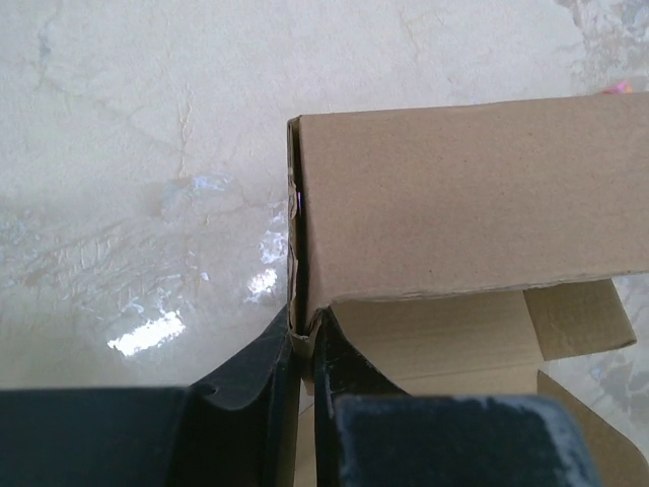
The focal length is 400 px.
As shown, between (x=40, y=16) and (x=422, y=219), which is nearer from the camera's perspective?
(x=422, y=219)

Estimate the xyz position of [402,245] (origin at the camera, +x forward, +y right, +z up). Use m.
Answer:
(0.087, 0.016, 0.000)

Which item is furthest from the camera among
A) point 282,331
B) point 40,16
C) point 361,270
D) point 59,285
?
point 40,16

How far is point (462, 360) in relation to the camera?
0.190m

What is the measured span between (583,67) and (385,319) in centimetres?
26.4

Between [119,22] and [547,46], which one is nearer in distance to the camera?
[119,22]

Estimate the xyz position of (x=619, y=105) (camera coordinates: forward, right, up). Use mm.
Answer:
(110, 81, 40)

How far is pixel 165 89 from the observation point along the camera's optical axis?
25.0cm

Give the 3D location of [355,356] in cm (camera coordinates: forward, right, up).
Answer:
(9.4, 0.6, -2.6)

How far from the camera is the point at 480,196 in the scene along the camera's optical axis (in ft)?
0.307

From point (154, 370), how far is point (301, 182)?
171mm

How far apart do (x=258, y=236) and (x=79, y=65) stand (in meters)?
0.156

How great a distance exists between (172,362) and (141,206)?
0.305ft

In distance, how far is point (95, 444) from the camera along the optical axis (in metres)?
0.031

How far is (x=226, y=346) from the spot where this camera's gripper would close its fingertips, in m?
0.099

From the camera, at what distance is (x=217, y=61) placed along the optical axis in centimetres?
25.8

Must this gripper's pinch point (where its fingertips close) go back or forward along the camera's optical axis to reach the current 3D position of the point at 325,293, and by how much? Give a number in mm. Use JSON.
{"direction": "back", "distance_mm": 67}

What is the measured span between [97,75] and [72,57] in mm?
20

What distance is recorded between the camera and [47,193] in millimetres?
227

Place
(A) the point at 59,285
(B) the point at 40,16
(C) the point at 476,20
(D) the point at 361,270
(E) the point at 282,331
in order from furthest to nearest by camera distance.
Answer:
(C) the point at 476,20, (B) the point at 40,16, (A) the point at 59,285, (E) the point at 282,331, (D) the point at 361,270

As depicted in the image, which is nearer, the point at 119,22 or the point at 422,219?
the point at 422,219

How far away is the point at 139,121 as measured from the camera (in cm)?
24.3

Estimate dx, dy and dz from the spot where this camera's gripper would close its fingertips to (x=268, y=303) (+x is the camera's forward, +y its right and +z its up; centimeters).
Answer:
(8.6, -2.9, -0.9)

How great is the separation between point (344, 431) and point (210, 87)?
0.866 feet

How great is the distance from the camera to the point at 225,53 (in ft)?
0.854

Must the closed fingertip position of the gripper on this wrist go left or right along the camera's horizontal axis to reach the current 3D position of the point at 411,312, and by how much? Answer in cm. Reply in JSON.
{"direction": "right", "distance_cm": 4.8}

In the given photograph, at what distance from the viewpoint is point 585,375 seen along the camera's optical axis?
25.5cm
